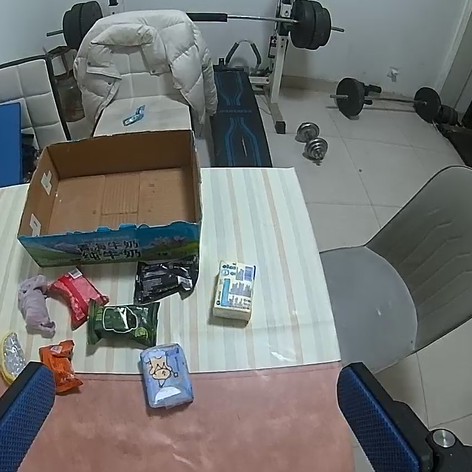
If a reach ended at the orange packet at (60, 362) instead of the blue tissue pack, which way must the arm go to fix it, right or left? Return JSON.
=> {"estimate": "right"}
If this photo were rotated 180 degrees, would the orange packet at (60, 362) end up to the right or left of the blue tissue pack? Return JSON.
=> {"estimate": "right"}
